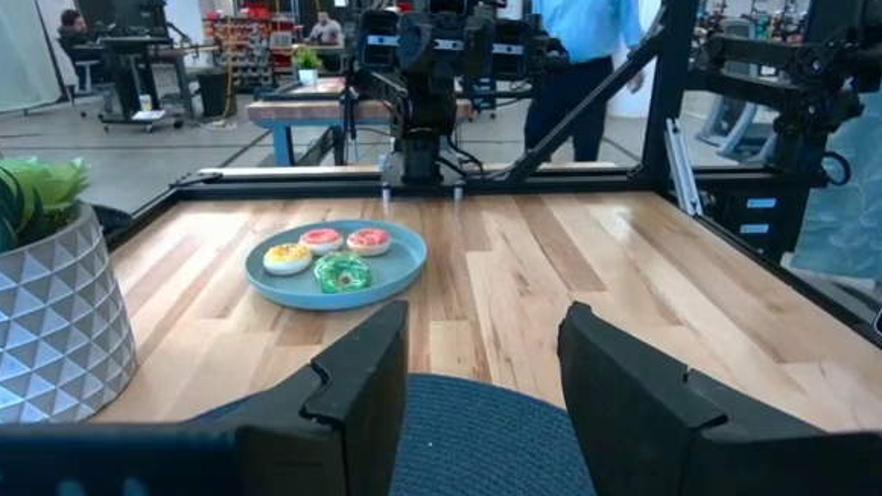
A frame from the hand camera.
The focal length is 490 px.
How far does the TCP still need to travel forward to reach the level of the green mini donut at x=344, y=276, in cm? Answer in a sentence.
The remaining forward travel before the fingers are even with the green mini donut at x=344, y=276 is 35.2cm.
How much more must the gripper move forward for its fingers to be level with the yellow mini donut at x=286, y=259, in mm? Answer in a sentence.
The fingertips would come level with the yellow mini donut at x=286, y=259 after a forward move of 387mm.
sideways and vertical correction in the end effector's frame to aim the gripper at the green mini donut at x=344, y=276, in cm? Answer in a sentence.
The in-plane displacement from the gripper axis to the green mini donut at x=344, y=276 amounts to 11.4cm left and 14.2cm down.
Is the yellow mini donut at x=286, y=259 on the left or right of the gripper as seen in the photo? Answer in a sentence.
Compared with the jaws, the yellow mini donut at x=286, y=259 is off to the left.
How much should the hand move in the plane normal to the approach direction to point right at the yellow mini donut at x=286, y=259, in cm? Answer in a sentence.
In the tool frame, pointing the fingers straight at the yellow mini donut at x=286, y=259 calls for a shift of 18.2cm left and 13.8cm down.
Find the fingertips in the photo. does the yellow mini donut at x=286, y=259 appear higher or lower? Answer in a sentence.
The yellow mini donut at x=286, y=259 is higher in the photo.
